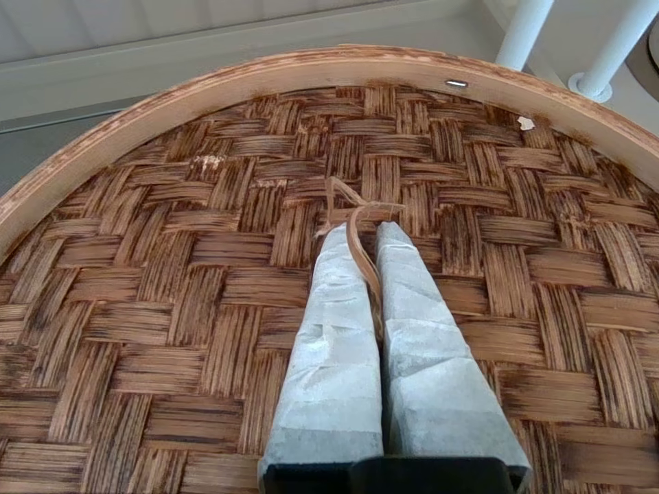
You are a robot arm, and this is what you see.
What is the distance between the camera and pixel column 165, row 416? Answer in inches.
4.6in.
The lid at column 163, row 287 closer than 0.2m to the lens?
yep
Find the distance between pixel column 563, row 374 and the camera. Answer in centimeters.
Somewhere near 11.3cm.
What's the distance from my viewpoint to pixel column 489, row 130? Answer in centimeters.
Pixel column 489, row 130 sits about 16.8cm away.
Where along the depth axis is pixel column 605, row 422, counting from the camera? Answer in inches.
I'd say 4.2in.
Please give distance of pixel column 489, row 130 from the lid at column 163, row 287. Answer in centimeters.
Best guess: 13.0cm.
